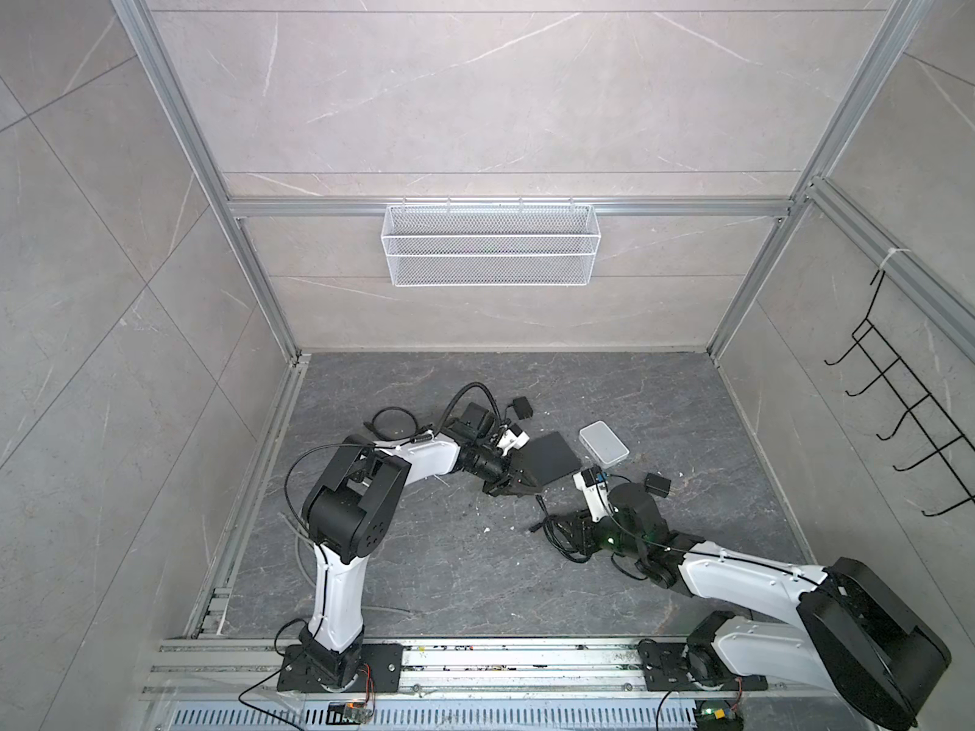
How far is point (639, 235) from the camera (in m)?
1.009
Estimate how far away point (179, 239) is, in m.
0.820
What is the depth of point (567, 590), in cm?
83.1
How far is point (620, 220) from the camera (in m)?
0.984
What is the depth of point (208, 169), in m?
0.862
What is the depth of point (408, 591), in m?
0.833
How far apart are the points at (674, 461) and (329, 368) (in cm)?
89.6
